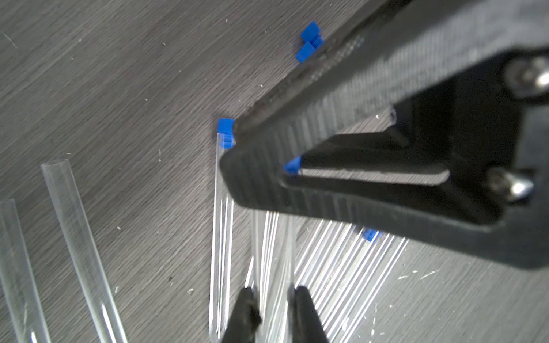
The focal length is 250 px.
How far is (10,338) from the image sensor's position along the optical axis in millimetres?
165

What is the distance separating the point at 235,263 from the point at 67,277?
0.121 metres

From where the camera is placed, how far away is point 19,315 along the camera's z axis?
0.544 ft

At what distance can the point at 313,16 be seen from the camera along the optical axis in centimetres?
21.6

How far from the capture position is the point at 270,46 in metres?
0.208

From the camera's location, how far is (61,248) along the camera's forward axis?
0.568ft

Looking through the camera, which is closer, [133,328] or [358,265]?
[133,328]

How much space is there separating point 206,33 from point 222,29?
13 mm

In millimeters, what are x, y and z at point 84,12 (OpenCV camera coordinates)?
(-147, -115, 180)

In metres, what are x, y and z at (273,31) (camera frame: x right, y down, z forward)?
(-0.001, -0.113, 0.209)

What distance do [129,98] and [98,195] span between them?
7.4 centimetres

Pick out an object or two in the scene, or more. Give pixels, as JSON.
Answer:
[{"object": "slim clear test tube", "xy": [273, 252]}]

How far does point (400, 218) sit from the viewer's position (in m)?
0.061

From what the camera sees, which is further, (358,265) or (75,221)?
(358,265)

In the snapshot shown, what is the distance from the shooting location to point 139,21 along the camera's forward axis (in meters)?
0.188

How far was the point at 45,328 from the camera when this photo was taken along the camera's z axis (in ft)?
0.556

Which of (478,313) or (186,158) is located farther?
(478,313)

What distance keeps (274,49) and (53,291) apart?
0.797 ft
